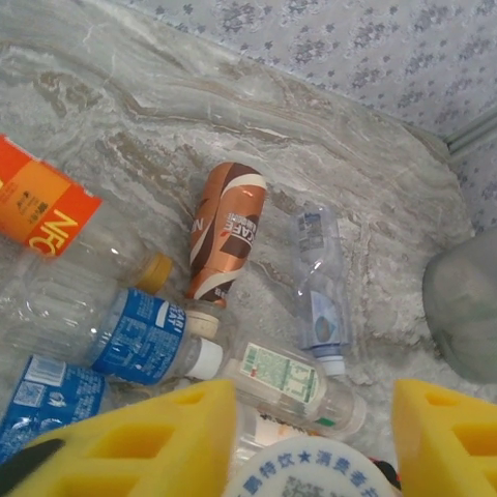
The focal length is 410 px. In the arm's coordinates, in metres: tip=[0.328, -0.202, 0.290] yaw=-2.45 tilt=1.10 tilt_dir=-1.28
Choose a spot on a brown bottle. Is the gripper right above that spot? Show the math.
Brown bottle: pixel (230, 209)
Spot straight below the gripper: (78, 448)
Error right in the image ≈ 0.065 m
Error up in the image ≈ 0.196 m
Image right, in the arm's axes = (cos(yaw), sin(yaw)) = (cos(-2.45), sin(-2.45)) = (-0.770, -0.638)
Image up, in the arm's axes = (-sin(yaw), cos(yaw)) = (0.638, -0.770)
Move = error right · image right + error up · image up = 0.065 · (-0.770, -0.638) + 0.196 · (0.638, -0.770) = (0.075, -0.192) m
Goal = tip + move = (0.328, -0.202) + (0.075, -0.192) = (0.403, -0.394) m
Distance to move = √(0.075² + (-0.192)²) = 0.206 m
Lined up (within 0.02 m)? 0.206 ≥ 0.02, so no
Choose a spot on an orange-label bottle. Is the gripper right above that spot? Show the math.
Orange-label bottle: pixel (23, 197)
Spot straight below the gripper: (78, 448)
Error right in the image ≈ -0.082 m
Error up in the image ≈ 0.144 m
Image right, in the arm's axes = (cos(yaw), sin(yaw)) = (cos(-2.45), sin(-2.45)) = (-0.770, -0.638)
Image up, in the arm's axes = (-sin(yaw), cos(yaw)) = (0.638, -0.770)
Move = error right · image right + error up · image up = -0.082 · (-0.770, -0.638) + 0.144 · (0.638, -0.770) = (0.155, -0.059) m
Goal = tip + move = (0.328, -0.202) + (0.155, -0.059) = (0.483, -0.261) m
Distance to move = √(0.155² + (-0.059)²) = 0.166 m
Lined up (within 0.02 m)? 0.166 ≥ 0.02, so no
